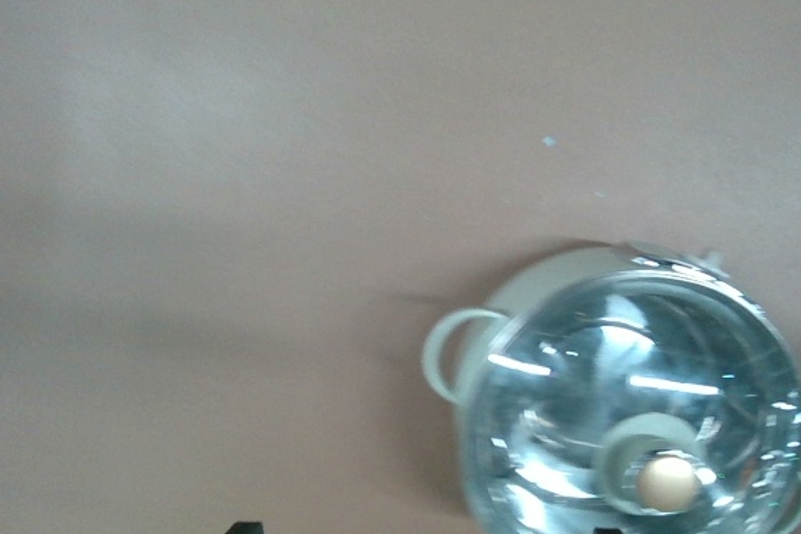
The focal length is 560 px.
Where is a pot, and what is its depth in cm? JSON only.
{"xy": [574, 412], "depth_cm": 45.5}
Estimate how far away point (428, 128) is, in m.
0.458
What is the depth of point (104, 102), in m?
0.450
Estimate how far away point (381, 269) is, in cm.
48.6
